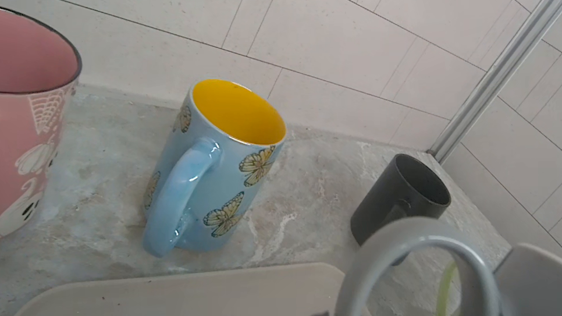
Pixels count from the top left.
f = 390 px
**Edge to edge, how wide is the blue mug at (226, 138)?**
78 millimeters

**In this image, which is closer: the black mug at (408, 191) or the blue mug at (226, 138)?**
The blue mug

